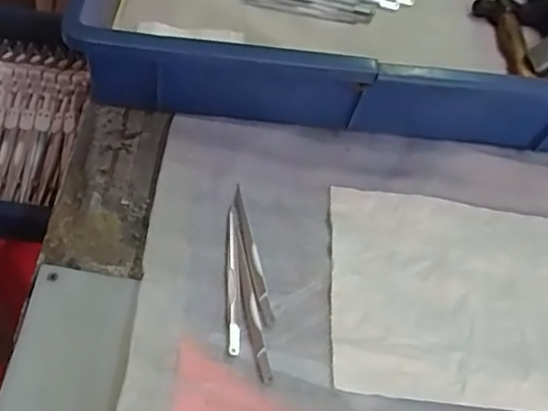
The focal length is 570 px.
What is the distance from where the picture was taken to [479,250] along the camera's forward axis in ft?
1.398

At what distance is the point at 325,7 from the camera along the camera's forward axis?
1.819 feet

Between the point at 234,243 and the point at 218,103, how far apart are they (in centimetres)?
11.7

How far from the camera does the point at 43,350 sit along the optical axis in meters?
0.312

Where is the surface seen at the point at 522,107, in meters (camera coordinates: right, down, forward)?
(0.170, -0.068, 0.434)

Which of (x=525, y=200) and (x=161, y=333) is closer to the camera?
(x=161, y=333)

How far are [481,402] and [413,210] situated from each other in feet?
0.460

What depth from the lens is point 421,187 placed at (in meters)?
0.442

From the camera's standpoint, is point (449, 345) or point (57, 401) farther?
point (449, 345)

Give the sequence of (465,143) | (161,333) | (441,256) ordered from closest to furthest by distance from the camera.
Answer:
1. (161,333)
2. (441,256)
3. (465,143)

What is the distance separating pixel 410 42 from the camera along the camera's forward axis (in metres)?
0.564

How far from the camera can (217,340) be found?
344 mm

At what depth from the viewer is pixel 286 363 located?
0.345 meters

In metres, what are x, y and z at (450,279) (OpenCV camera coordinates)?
(0.116, 0.050, 0.405)

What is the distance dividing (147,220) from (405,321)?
181 millimetres

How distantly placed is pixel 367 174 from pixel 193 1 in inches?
9.46

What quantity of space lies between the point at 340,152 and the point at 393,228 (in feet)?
0.242

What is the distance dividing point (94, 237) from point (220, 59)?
0.148 meters

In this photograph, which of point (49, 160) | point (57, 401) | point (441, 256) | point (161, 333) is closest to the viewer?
point (57, 401)

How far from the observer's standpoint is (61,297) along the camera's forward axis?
0.335 m

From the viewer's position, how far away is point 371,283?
38.2cm

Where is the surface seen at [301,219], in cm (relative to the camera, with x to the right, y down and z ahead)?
(1.7, 1.0, 40.8)
